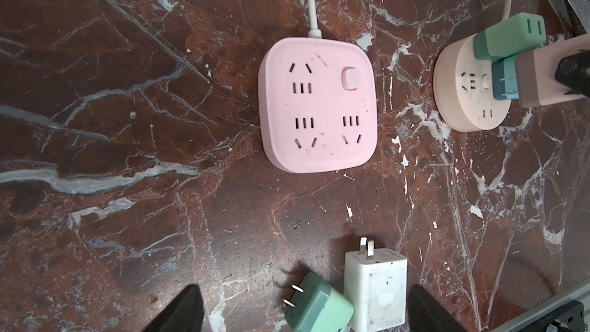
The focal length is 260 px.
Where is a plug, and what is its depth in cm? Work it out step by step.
Position in the image: (318, 313)
Opposite edges: (292, 296), (345, 327)
Span in pixels = √((345 − 292)² + (327 − 296)²) = 61 px
True span ≈ 5.0 cm
Distance = focal length × true span / span in pixels = 260 × 5.0 / 61 = 21.3 cm
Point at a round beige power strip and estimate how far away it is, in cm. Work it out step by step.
Position in the image: (469, 109)
Opposite edges: (445, 47), (486, 129)
Span in pixels = √((486 − 445)² + (129 − 47)²) = 92 px
True span ≈ 9.7 cm
Distance = focal length × true span / span in pixels = 260 × 9.7 / 92 = 27.4 cm
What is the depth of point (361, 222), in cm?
25.4
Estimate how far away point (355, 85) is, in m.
0.21
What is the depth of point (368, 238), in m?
0.26
